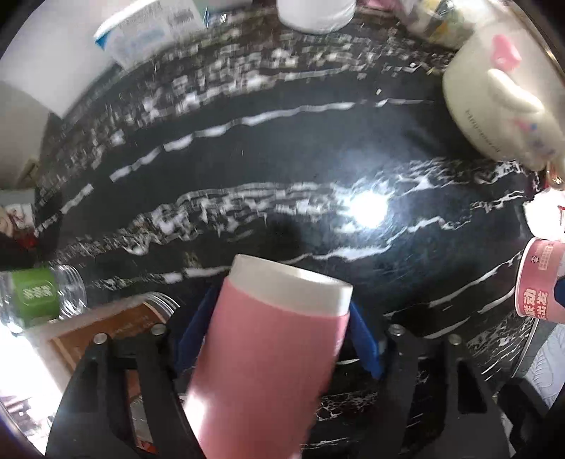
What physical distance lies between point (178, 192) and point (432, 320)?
212 millimetres

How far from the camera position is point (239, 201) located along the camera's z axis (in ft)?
0.463

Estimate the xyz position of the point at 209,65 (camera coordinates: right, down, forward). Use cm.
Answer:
(-6.1, -14.5, 14.9)

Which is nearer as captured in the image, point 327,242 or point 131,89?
point 327,242

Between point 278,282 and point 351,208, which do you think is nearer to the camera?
point 278,282

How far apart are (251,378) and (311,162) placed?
125 millimetres

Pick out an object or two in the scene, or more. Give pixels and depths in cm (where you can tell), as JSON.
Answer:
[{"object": "black marble counter", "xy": [318, 148], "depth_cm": 13.5}, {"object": "plastic bottle", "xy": [39, 297]}, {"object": "cup", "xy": [272, 350], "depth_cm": 7.3}]

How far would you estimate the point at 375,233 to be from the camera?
12.9 cm

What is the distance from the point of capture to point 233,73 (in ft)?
0.478

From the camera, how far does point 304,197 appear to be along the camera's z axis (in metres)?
0.136

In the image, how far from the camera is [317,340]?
0.077 meters

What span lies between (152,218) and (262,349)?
0.433ft

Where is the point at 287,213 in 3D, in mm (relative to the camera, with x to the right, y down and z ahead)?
(6, -8, 137)

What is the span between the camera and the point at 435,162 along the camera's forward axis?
4.85 inches

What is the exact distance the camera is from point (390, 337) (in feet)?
0.227

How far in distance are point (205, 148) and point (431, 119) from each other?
0.178m

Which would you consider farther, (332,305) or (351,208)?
(351,208)

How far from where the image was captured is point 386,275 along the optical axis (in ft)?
0.416
